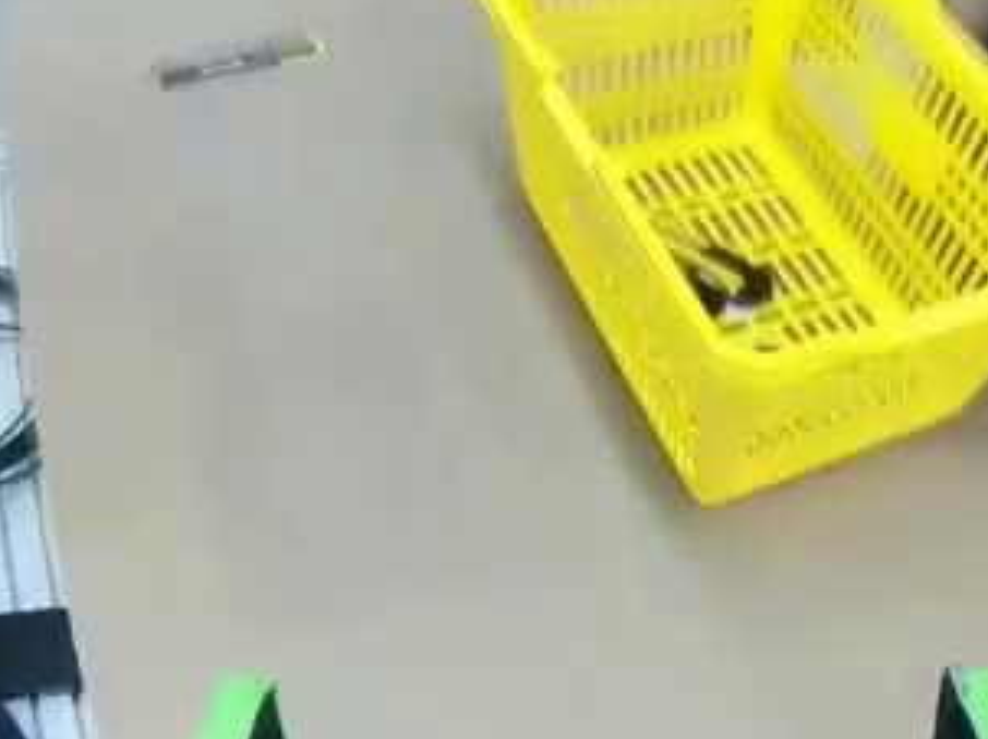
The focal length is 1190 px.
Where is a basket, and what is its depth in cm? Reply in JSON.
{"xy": [744, 73], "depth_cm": 83.4}
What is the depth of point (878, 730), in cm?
59.9
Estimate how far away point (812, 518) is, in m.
0.678
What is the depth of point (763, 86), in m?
0.833
